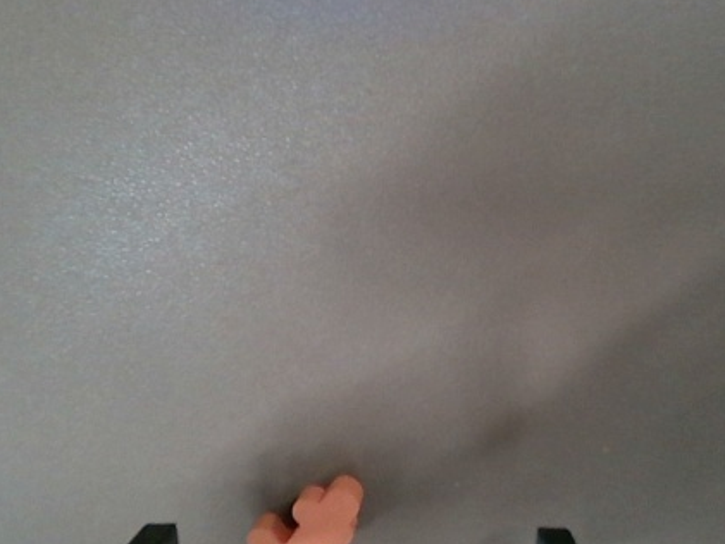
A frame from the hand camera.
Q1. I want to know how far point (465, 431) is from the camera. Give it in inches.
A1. About 6.4 in.

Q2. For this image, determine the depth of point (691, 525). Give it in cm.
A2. About 15.7 cm.

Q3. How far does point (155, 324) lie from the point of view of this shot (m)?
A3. About 0.170 m.

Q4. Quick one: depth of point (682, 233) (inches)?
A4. About 5.8 in.

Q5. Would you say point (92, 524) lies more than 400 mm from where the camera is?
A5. No.

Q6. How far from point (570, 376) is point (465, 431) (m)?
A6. About 0.029 m.

